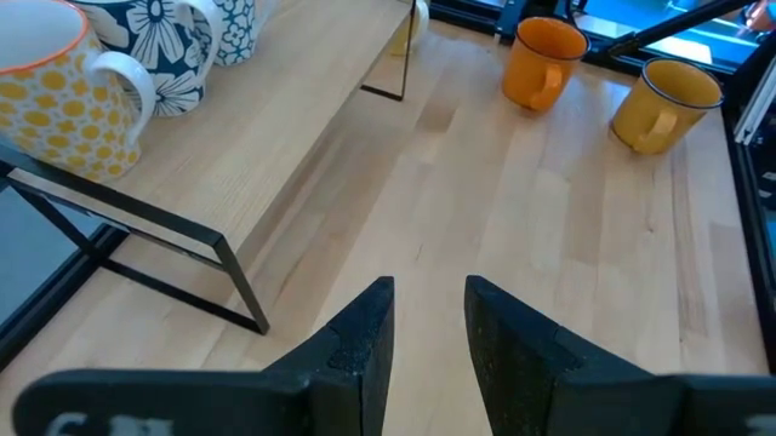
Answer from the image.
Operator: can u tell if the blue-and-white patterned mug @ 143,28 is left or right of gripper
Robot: From what I can see, left.
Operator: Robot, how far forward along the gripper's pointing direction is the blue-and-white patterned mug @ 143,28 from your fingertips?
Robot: That'd be 21.3 centimetres.
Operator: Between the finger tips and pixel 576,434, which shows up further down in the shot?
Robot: Pixel 576,434 is further down in the shot.
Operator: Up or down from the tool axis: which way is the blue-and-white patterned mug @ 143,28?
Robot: Move the gripper up.
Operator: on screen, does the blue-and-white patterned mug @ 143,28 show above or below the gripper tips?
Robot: The blue-and-white patterned mug @ 143,28 appears above the gripper tips in the image.
